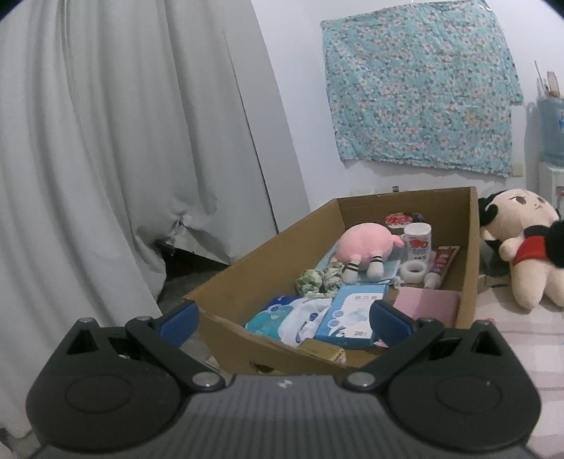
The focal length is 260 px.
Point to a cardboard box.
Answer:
[268, 261]

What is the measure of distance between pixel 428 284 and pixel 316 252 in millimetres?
202

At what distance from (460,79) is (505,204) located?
146.8cm

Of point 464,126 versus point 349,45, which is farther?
point 349,45

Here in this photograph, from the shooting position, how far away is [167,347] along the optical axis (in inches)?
2.85

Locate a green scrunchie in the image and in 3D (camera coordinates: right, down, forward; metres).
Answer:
(317, 278), at (0.051, 0.056, 0.410)

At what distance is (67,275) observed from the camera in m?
0.740

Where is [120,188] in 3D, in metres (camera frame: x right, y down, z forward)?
(-0.785, -0.260, 1.091)

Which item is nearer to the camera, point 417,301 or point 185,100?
point 417,301

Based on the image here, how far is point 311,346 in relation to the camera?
0.920ft

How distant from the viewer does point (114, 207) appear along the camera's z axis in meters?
1.076

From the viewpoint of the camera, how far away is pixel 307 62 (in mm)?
1462

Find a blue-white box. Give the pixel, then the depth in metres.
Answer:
(351, 314), 0.322 metres

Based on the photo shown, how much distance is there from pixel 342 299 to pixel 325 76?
1.785 metres

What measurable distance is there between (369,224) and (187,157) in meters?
1.202

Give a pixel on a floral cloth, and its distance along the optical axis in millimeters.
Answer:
[419, 88], 1306 millimeters

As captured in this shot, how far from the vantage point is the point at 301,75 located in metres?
1.429

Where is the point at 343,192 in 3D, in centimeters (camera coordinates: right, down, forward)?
(40.2, -34.2, 177.2)

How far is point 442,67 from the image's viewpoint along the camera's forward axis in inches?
45.64

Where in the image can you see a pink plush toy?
(363, 246)

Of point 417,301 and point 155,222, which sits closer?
point 417,301

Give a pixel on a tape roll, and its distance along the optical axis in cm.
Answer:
(412, 271), 39.1 cm

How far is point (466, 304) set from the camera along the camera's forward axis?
0.147m
